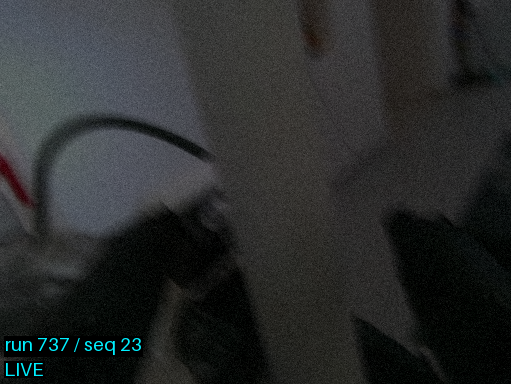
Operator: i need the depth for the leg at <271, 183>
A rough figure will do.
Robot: Roughly 8 centimeters
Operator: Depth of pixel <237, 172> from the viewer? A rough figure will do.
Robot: Roughly 8 centimeters
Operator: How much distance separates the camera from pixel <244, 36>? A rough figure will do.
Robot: Roughly 7 centimeters
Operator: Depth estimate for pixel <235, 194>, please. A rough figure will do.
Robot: Roughly 8 centimeters
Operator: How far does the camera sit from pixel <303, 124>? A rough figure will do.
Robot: Roughly 8 centimeters
